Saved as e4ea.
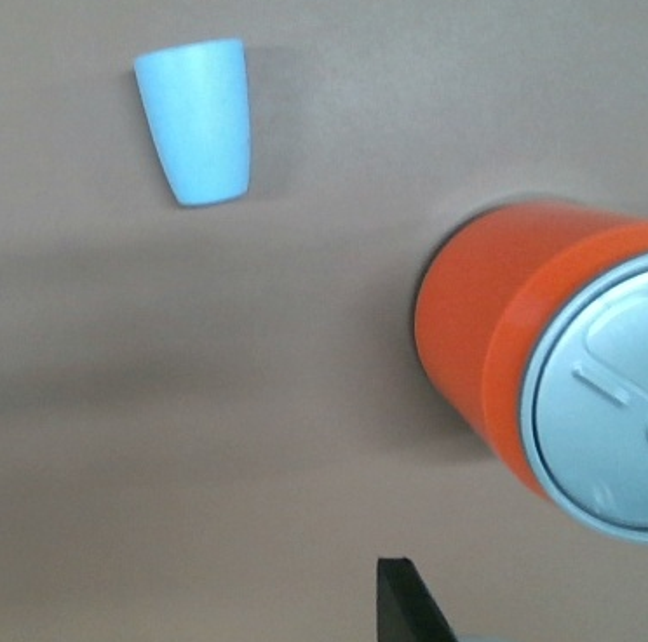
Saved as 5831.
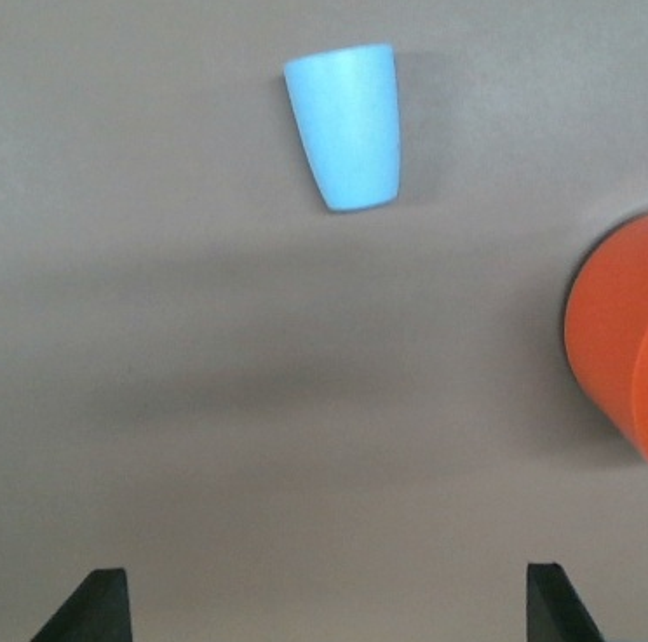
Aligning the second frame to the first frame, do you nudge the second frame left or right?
left
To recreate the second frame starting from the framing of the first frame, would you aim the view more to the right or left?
left
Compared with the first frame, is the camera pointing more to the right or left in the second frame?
left
